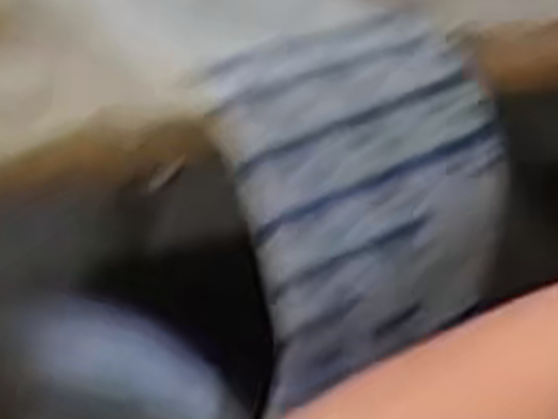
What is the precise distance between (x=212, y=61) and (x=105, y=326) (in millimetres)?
176

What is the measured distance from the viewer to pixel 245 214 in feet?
1.759

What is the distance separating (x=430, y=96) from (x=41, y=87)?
150 mm

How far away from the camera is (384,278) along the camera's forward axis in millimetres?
564

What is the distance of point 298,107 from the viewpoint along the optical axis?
54.2 cm

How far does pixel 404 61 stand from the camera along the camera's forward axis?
56.2 centimetres

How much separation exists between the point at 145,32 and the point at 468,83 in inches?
5.24

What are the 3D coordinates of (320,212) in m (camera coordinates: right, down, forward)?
(0.016, 0.001, 0.541)

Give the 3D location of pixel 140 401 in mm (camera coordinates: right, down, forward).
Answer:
(-64, 90, 687)

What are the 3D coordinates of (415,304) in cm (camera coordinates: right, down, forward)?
(5.7, 4.0, 59.7)

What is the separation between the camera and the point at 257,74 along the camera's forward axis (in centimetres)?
54.6

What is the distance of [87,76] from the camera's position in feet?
1.785

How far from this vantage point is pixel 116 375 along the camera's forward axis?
0.688 meters

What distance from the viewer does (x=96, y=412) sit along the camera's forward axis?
0.702 m

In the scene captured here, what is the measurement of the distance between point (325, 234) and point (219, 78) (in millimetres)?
72

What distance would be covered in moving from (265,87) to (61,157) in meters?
0.090

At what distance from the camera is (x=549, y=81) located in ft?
1.913

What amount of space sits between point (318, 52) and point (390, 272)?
0.301ft
